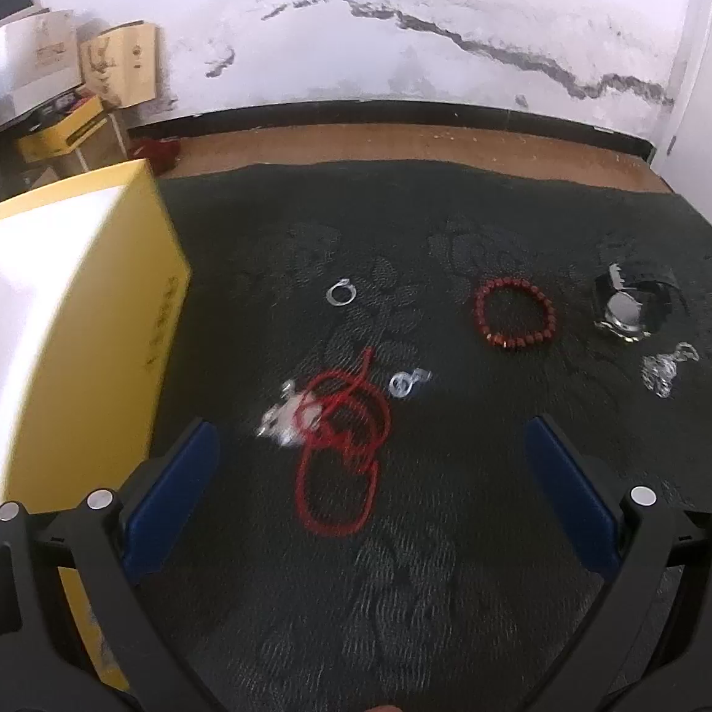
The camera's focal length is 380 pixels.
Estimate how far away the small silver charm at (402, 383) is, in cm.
22.8
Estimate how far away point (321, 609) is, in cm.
13.9
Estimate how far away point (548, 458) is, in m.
0.09
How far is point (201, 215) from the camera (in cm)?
32.0
